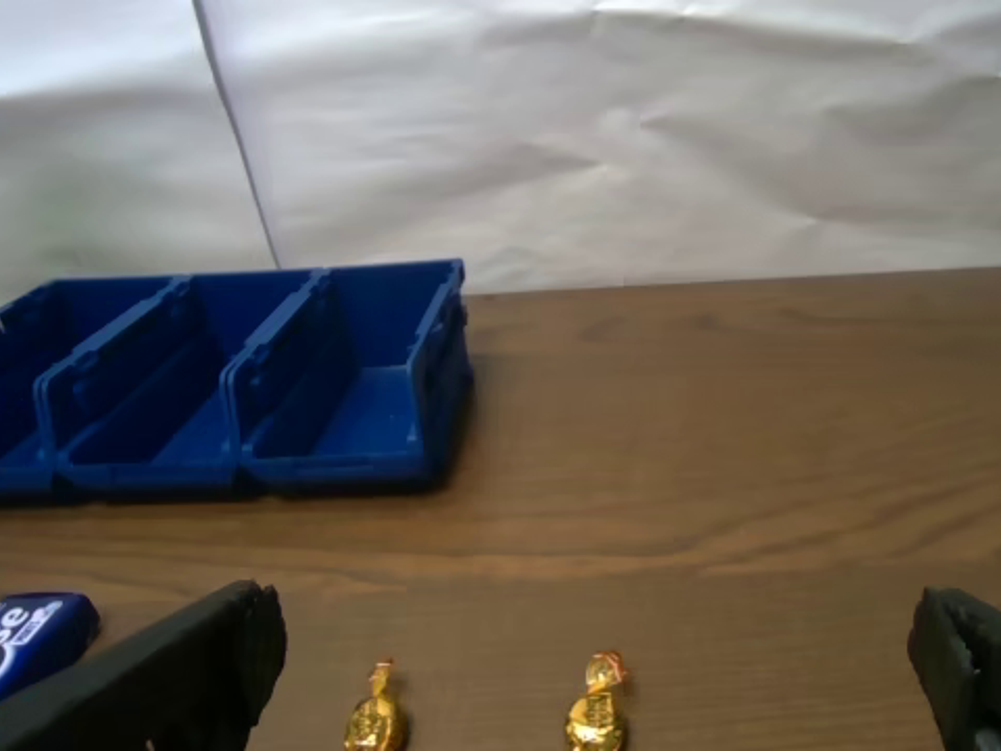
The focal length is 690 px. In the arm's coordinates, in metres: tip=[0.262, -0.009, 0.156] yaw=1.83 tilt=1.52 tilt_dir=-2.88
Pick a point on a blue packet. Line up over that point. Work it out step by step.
Blue packet: at (3, 637)
Going straight down, the gripper lands: below the picture
Error right in the picture ≈ -0.260 m
Error up in the picture ≈ 0.111 m
Picture right, in the arm's axes = (cos(yaw), sin(yaw)) = (cos(1.83), sin(1.83)) = (-0.256, 0.967)
Picture up, in the arm's axes = (-sin(yaw), cos(yaw)) = (-0.967, -0.256)
Move = error right × picture right + error up × picture up = -0.260 × (-0.256, 0.967) + 0.111 × (-0.967, -0.256) = (-0.041, -0.280) m
Goal = tip + move = (0.262, -0.009) + (-0.041, -0.280) = (0.221, -0.289) m
Distance to move = √((-0.041)² + (-0.280)²) = 0.283 m
Lined up already (within 0.02 m)? 0.283 ≥ 0.02, so no
